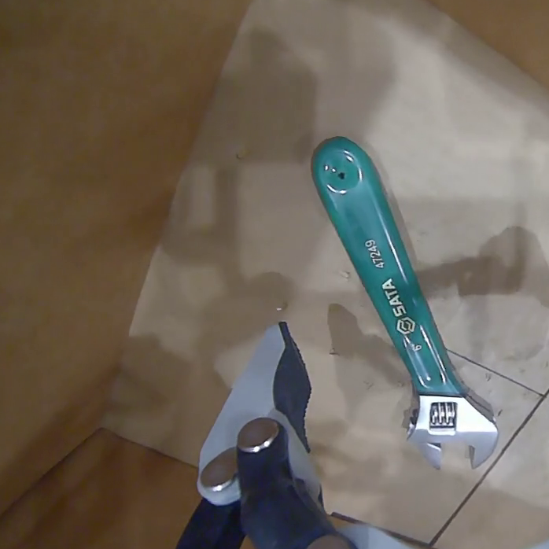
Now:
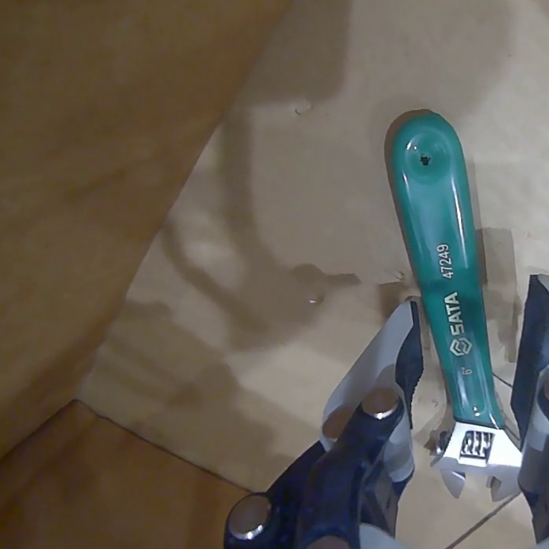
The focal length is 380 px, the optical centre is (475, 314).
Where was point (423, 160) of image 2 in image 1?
[340, 175]
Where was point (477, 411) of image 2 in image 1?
[433, 383]
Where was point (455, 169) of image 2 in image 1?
[368, 178]
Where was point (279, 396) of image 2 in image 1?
hidden
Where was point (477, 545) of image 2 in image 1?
[474, 519]
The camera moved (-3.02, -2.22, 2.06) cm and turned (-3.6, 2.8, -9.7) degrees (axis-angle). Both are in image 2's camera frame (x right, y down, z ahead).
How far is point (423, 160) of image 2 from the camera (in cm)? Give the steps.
Same point in image 1: (340, 175)
Lens distortion: small
Corrected for the turn = (340, 175) rotated by (3.6, -2.8, 9.7) degrees = (344, 121)
Shift in x = 344 - 423 = -79 px
Pixels from centre = 344 - 475 = -131 px
Depth = (focal length * move right - pixels from centre * move ahead) / shift = (380 * (-3.02) - (-131) * 2.06) / (-79) = (-1147.6 - (-269.86)) / (-79) = -877.74 / (-79) = 11.1 cm
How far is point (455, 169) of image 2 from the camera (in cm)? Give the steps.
Same point in image 1: (368, 178)
Lens distortion: small
Corrected for the turn = (368, 178) rotated by (3.6, -2.8, 9.7) degrees = (372, 130)
Shift in x = 372 - 455 = -83 px
Pixels from centre = 372 - 475 = -103 px
Depth = (focal length * move right - pixels from centre * move ahead) / shift = (380 * (-3.02) - (-103) * 2.06) / (-83) = (-1147.6 - (-212.18)) / (-83) = -935.42 / (-83) = 11.3 cm
